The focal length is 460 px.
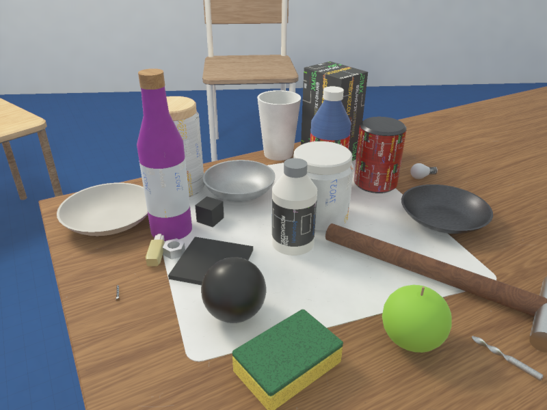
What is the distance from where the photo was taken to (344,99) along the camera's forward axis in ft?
2.581

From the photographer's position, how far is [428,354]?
0.488 meters

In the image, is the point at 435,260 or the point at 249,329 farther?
the point at 435,260

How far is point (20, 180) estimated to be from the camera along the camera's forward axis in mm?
2011

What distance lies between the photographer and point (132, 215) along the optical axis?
2.315 feet

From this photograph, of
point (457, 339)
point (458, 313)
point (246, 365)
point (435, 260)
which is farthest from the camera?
point (435, 260)

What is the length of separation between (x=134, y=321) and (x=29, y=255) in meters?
1.403

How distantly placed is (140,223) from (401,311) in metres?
0.410

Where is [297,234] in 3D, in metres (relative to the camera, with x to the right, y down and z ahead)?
(0.031, 0.039, 0.610)

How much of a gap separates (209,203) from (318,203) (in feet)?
0.533

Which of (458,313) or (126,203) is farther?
(126,203)

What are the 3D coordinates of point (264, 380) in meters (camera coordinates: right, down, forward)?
(-0.008, 0.160, 0.423)

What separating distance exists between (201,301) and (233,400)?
0.141 metres

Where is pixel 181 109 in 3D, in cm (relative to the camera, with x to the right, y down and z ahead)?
(-13.6, -14.1, 68.3)

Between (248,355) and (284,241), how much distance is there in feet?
0.663

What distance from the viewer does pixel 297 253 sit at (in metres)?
0.627

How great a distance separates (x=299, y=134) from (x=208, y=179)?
1.977 meters

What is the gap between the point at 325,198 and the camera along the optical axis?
641mm

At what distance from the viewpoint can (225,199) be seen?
0.727 metres

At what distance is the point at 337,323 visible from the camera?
523 millimetres

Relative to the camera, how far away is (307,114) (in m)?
0.853

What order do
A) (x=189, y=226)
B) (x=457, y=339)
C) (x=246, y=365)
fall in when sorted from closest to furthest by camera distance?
(x=246, y=365), (x=457, y=339), (x=189, y=226)
